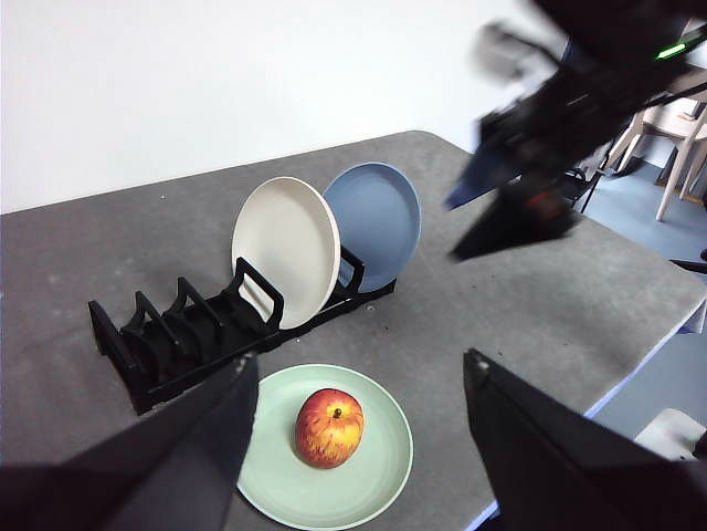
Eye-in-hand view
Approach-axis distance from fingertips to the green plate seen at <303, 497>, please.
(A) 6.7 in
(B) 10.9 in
B

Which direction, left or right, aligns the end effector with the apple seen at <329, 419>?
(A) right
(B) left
B

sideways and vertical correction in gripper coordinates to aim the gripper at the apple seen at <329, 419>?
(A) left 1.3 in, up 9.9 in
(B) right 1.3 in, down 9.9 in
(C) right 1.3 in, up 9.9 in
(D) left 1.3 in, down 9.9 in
D

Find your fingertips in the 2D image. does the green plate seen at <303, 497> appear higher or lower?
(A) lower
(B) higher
A

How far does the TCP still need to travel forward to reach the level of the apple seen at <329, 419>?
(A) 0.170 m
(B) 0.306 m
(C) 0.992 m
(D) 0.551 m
B

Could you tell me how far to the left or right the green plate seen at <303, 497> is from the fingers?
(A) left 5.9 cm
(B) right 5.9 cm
A

